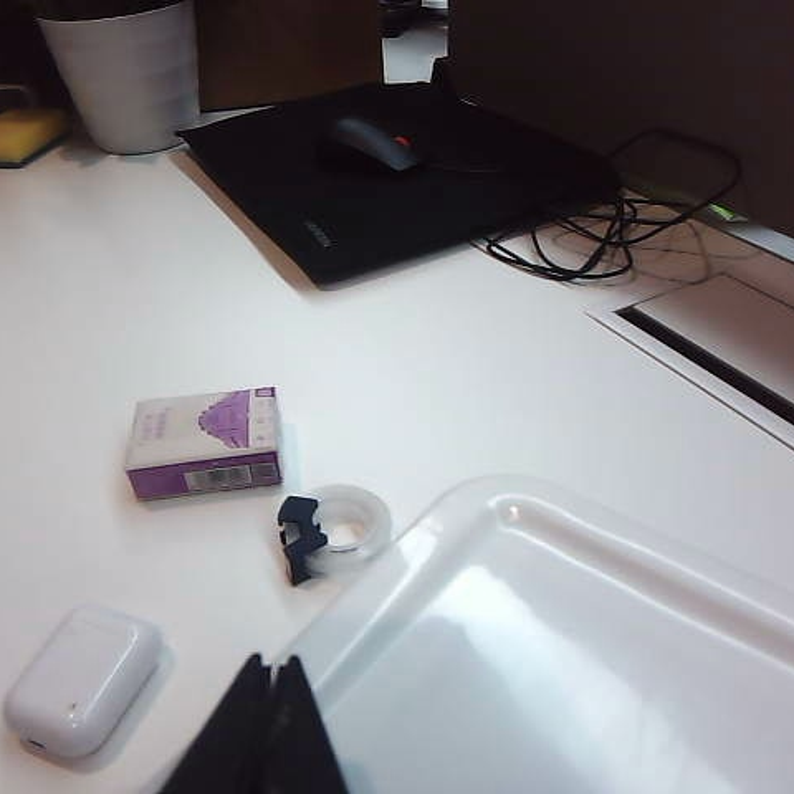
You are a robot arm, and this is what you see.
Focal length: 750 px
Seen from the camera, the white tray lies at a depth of 29.5cm.
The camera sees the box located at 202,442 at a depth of 36.7cm.
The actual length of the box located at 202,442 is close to 7.3cm.
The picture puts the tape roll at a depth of 34.5cm.
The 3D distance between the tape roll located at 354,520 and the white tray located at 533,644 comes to 9.4cm.
